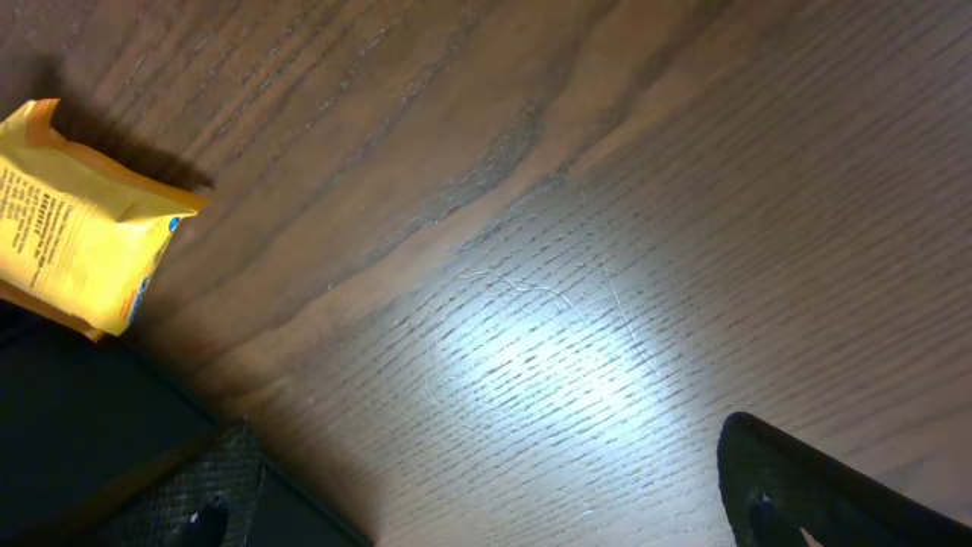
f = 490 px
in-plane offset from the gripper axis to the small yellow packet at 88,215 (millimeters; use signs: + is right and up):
(-121, 24)
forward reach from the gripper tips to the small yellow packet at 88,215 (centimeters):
7.1
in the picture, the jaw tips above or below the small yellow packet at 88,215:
below
